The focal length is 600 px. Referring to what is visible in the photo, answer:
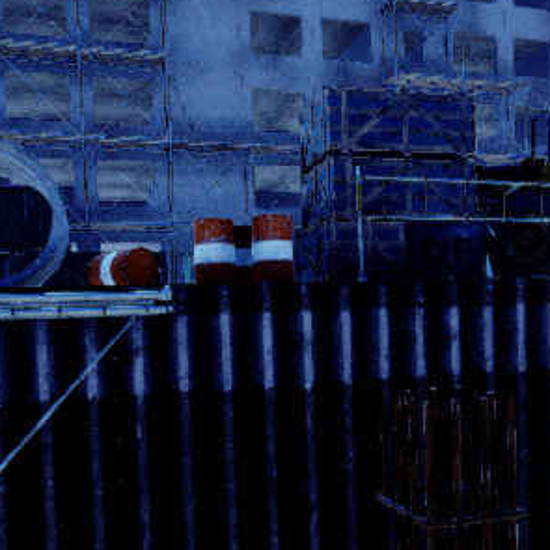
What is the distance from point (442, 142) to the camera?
29.3 ft

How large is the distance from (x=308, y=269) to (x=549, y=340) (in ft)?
11.3

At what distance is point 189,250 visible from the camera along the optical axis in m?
30.8

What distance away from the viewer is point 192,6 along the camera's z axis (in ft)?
105

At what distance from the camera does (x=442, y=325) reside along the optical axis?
7730mm

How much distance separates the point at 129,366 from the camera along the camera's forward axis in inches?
258

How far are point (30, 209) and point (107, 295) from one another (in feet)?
68.5

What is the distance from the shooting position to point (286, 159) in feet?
107

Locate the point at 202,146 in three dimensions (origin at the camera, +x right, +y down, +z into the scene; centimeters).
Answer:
(-362, -620, 3059)

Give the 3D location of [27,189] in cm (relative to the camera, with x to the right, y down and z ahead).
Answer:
(-981, -325, 2398)

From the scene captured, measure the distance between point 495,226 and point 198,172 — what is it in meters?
21.3

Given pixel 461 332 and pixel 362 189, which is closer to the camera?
pixel 461 332

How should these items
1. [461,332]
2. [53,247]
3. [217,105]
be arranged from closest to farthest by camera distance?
[53,247], [461,332], [217,105]

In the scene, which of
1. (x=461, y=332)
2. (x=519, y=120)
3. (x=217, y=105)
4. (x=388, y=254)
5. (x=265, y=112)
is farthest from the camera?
(x=519, y=120)

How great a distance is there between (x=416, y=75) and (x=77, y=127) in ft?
58.4

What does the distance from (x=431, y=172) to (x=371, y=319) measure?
2.68m

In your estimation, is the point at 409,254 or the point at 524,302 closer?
the point at 524,302

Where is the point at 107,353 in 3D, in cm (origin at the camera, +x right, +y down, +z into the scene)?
(-187, 90, 656)

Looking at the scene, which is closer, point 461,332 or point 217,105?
point 461,332

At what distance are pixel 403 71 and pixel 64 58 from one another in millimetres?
18119

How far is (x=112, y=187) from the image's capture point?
124 ft

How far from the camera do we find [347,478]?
711cm

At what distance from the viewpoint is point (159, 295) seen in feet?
16.6
